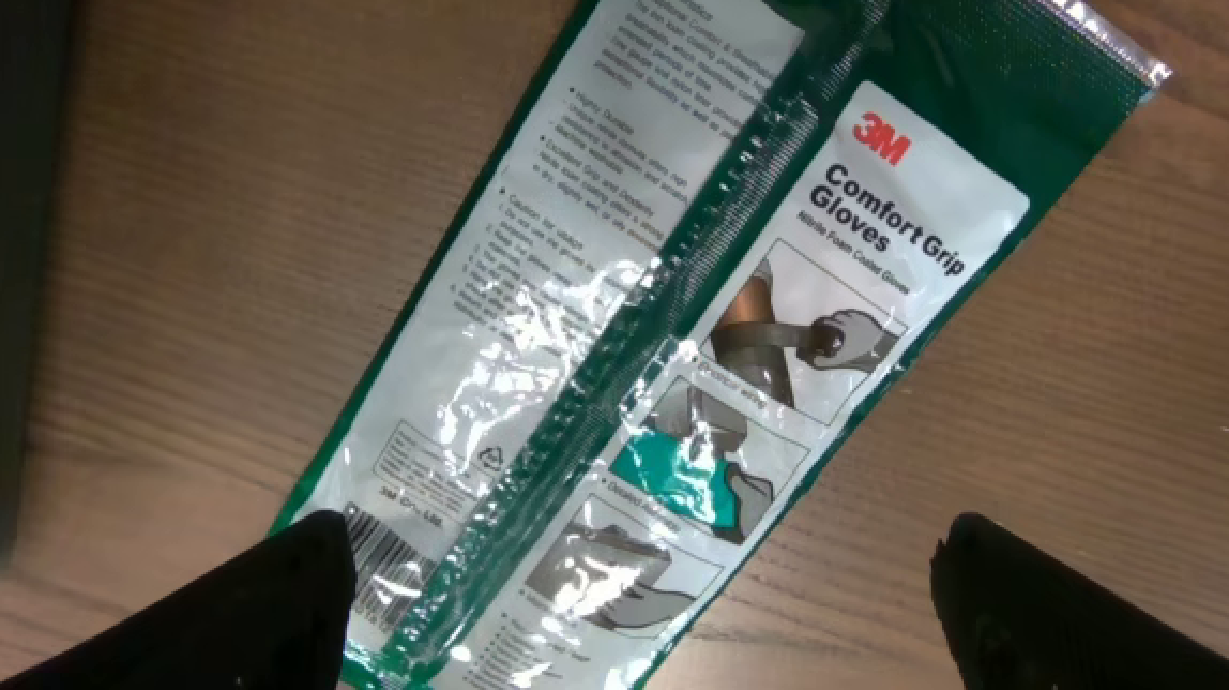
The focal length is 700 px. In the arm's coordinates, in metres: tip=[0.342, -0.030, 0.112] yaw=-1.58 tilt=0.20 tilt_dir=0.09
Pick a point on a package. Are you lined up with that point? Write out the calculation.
Package: pixel (831, 93)
Going straight down, the gripper lands at: (644, 318)
Error right in the image ~ 0.051 m
Error up in the image ~ 0.065 m
Image right, in the arm's axes = (cos(yaw), sin(yaw)) = (cos(-1.58), sin(-1.58)) = (-0.009, -1.000)
Image up, in the arm's axes = (-sin(yaw), cos(yaw)) = (1.000, -0.009)
Move = error right * image right + error up * image up = 0.051 * (-0.009, -1.000) + 0.065 * (1.000, -0.009) = (0.065, -0.052) m
New position = tip + move = (0.342, -0.030) + (0.065, -0.052) = (0.407, -0.082) m
Length of the move = sqrt(0.065**2 + (-0.052)**2) = 0.083 m
Lined up (within 0.02 m)? 0.083 >= 0.02, so no
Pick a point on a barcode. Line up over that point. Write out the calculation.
Barcode: pixel (392, 568)
Going straight down, the gripper lands at: (644, 318)
Error right in the image ~ -0.086 m
Error up in the image ~ -0.094 m
Image right, in the arm's axes = (cos(yaw), sin(yaw)) = (cos(-1.58), sin(-1.58)) = (-0.009, -1.000)
Image up, in the arm's axes = (-sin(yaw), cos(yaw)) = (1.000, -0.009)
Move = error right * image right + error up * image up = -0.086 * (-0.009, -1.000) + (-0.094) * (1.000, -0.009) = (-0.093, 0.087) m
New position = tip + move = (0.342, -0.030) + (-0.093, 0.087) = (0.249, 0.057) m
Length of the move = sqrt((-0.093)**2 + 0.087**2) = 0.127 m
Already lined up (within 0.02 m)? 0.127 >= 0.02, so no
